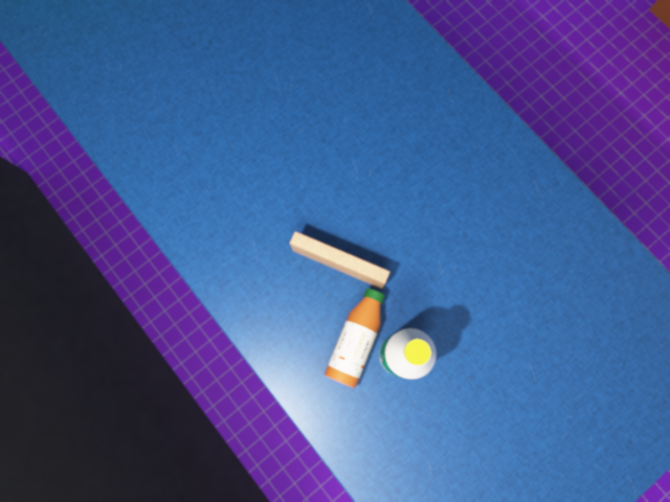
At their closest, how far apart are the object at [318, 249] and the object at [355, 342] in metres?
0.012m

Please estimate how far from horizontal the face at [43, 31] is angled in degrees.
0°

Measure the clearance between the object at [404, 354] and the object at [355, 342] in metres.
0.013m

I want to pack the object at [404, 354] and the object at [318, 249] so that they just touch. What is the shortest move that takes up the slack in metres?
0.072m

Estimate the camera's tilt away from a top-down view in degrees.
12°

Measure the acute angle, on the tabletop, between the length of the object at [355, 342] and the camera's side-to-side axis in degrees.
67°

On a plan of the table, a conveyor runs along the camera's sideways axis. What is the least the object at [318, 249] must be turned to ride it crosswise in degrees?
65°

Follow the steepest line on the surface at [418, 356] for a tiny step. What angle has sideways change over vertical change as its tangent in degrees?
90°

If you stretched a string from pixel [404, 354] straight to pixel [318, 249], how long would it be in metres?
0.220m

